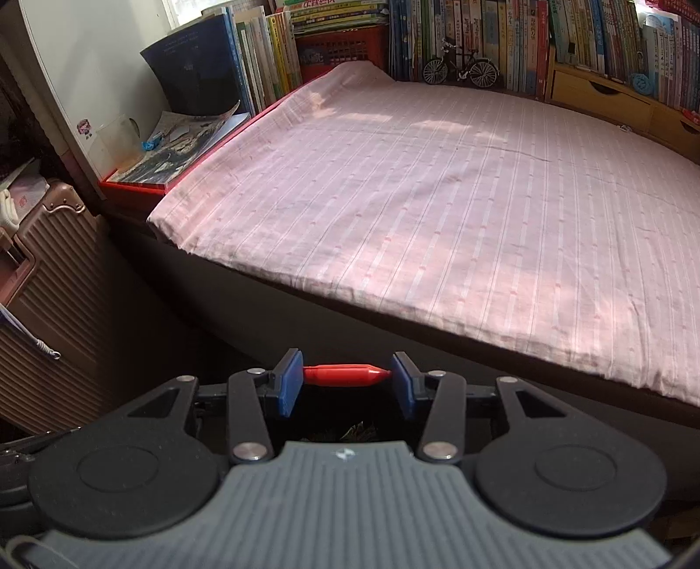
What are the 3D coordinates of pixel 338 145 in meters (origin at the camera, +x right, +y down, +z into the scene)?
(-0.011, -0.204, 0.473)

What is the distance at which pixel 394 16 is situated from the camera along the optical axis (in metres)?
0.54

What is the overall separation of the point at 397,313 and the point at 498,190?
211 millimetres

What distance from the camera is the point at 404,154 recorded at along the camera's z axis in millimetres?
432

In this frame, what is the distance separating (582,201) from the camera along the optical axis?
1.075ft

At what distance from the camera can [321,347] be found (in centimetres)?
55.0

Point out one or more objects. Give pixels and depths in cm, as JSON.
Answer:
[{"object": "pink striped sheet", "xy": [437, 210], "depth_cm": 35.0}, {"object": "similar red tube", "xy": [344, 375], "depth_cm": 13.0}, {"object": "model bicycle", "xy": [460, 68], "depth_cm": 59.7}]

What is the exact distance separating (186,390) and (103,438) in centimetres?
3.1

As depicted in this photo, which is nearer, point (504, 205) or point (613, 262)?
point (613, 262)

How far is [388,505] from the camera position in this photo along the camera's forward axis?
1.69 inches

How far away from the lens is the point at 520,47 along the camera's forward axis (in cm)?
50.2

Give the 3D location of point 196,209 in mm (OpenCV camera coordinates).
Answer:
(-203, -94, 404)

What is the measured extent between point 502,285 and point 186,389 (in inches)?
10.79

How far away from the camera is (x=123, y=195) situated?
46.7 cm

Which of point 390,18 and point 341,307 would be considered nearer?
point 341,307

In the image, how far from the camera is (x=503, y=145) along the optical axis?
421mm

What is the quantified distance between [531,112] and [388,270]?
48.3cm

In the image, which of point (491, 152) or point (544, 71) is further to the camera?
point (544, 71)
